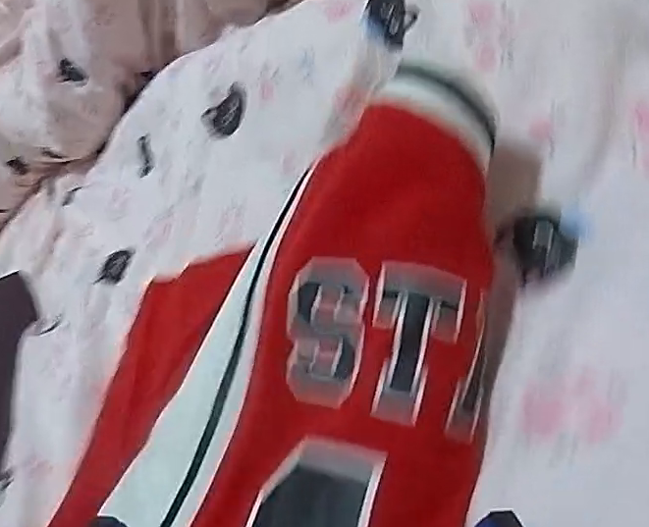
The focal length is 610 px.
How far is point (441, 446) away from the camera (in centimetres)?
14.4

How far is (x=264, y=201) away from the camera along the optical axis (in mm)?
285

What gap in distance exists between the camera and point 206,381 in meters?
0.205

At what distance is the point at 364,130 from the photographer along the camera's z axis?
0.576ft

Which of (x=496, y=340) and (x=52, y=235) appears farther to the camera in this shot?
(x=52, y=235)

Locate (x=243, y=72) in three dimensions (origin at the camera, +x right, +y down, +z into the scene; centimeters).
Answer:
(-4.2, -10.2, 30.9)

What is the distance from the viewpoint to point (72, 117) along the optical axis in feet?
1.739

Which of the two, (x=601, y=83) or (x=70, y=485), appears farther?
(x=70, y=485)

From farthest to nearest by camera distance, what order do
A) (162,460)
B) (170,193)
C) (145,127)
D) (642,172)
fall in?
(145,127)
(170,193)
(162,460)
(642,172)

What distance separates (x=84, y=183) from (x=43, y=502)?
0.340 metres

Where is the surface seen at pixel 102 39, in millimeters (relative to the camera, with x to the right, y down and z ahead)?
(-177, -190, 452)

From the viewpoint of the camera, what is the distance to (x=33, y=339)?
42.1cm

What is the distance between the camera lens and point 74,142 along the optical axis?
564 millimetres

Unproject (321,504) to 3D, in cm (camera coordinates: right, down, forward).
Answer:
(-0.1, 6.2, 14.8)

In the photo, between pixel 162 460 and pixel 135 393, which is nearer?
pixel 162 460

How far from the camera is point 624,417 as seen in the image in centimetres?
12.4

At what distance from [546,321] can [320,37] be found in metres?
0.168

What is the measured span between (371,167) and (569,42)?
81mm

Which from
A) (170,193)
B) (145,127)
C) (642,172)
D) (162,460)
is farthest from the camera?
(145,127)

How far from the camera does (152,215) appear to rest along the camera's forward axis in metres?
0.383

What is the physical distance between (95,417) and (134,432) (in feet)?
0.225

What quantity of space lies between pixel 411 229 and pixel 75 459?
0.228 metres

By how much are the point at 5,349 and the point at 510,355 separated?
0.398 metres
